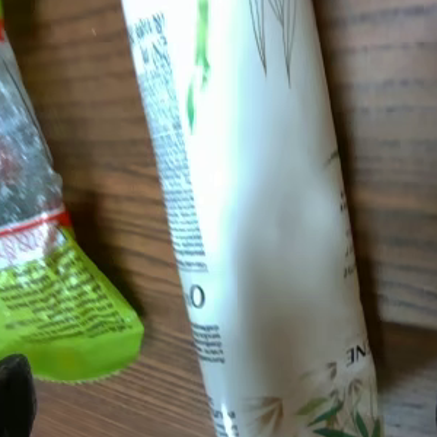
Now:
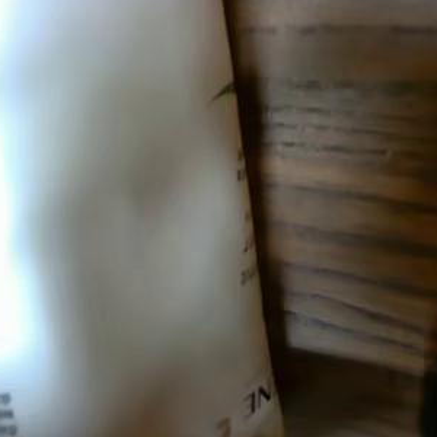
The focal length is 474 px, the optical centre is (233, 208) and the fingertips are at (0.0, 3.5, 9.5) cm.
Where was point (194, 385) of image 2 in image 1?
[312, 335]
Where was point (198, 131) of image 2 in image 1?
[316, 186]
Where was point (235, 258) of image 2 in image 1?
[338, 260]
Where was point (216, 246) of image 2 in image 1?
[325, 253]
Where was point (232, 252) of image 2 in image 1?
[336, 256]
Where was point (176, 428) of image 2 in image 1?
[302, 361]
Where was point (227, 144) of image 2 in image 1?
[334, 190]
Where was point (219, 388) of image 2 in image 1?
[328, 341]
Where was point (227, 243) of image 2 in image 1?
[333, 251]
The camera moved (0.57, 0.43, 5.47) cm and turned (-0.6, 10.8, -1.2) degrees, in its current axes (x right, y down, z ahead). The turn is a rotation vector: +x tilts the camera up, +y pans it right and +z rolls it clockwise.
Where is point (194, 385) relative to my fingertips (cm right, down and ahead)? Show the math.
Same point in image 1: (312, 335)
Lens distortion: small
Corrected for the turn = (312, 335) rotated by (0.6, -10.8, 1.2) degrees = (219, 329)
Shift in y = 329 - 385 = -56 px
Pixels from centre = 329 - 208 = 121 px
Depth = (focal length × move down - pixels from centre × move ahead) / shift = (474 × 0.43 - 121 × 5.47) / (-56) = (203.82 - 661.87) / (-56) = -458.05 / (-56) = 8.2 cm
Right of the camera = (x - centre x) × depth / focal length = (194 - 233) × 8.2 / 474 = -0.7 cm
Down from the camera = (y - centre y) × depth / focal length = (385 - 208) × 8.2 / 474 = 3.1 cm
From the fingertips = (right, down, depth) - fingertips = (-0.7, 3.1, 8.2) - (0.0, 3.5, 9.5) = (-0.7, -0.4, -1.3) cm
Between the fingers? yes
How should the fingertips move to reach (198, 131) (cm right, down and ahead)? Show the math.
Same point in image 1: (316, 186)
Lens distortion: small
Corrected for the turn = (316, 186) rotated by (0.6, -10.8, 1.2) degrees = (226, 182)
Shift in y = 182 - 131 = 51 px
Pixels from centre = 182 - 208 = -26 px
Depth = (focal length × move down - pixels from centre × move ahead) / shift = (474 × 0.43 - (-26) × 5.47) / 51 = (203.82 - (-142.22)) / 51 = 346.04 / 51 = 6.8 cm
Right of the camera = (x - centre x) × depth / focal length = (198 - 233) × 6.8 / 474 = -0.5 cm
Down from the camera = (y - centre y) × depth / focal length = (131 - 208) × 6.8 / 474 = -1.1 cm
From the fingertips = (right, down, depth) - fingertips = (-0.5, -1.1, 6.8) - (0.0, 3.5, 9.5) = (-0.5, -4.6, -2.7) cm
Between the fingers? no
